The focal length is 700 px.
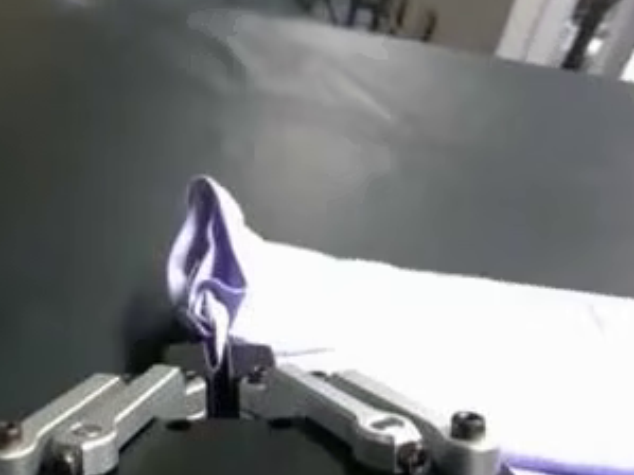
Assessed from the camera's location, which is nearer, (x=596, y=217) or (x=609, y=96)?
(x=596, y=217)

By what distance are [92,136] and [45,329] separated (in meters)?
0.165

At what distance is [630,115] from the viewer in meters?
0.544

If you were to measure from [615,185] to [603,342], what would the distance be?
174 millimetres

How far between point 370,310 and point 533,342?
0.217ft

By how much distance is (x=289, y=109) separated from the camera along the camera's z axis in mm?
467

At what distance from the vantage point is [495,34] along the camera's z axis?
1443 millimetres

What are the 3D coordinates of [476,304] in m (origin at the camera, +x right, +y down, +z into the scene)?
(0.063, 0.027, 0.305)

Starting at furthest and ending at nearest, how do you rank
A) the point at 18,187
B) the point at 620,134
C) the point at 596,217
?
the point at 620,134, the point at 596,217, the point at 18,187

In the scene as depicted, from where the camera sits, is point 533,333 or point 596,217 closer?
point 533,333

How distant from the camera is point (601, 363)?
29.3 centimetres

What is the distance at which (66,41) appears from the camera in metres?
0.511

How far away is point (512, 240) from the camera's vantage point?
14.92 inches

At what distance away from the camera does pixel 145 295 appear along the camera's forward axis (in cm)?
29.1

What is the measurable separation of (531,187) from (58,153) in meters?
0.272

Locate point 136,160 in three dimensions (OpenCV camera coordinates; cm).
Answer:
(-10.2, -4.3, 38.3)

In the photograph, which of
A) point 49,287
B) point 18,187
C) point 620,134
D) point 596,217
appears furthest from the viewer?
point 620,134

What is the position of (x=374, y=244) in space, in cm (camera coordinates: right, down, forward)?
(2.6, 0.3, 35.2)

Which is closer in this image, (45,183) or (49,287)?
(49,287)

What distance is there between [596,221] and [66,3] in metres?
0.449

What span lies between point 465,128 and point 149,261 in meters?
0.260

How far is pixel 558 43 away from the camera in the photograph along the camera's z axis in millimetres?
1401

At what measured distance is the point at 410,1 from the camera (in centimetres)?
196.8
